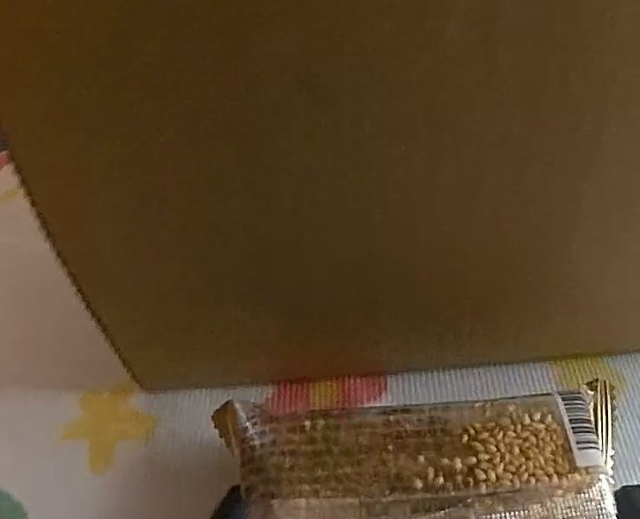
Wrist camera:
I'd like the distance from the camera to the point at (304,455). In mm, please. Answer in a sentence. The depth of the point at (304,455) is 95 millimetres.
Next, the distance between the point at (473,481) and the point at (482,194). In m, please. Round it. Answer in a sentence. The direct distance between the point at (473,481) and the point at (482,194) works out to 0.05 metres.
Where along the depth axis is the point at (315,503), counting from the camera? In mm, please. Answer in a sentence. From where the picture was taken, the point at (315,503) is about 87 millimetres away.
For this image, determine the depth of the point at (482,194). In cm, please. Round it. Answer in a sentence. The point at (482,194) appears at a camera distance of 8 centimetres.
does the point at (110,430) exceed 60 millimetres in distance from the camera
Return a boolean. True
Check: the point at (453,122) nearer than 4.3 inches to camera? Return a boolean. True
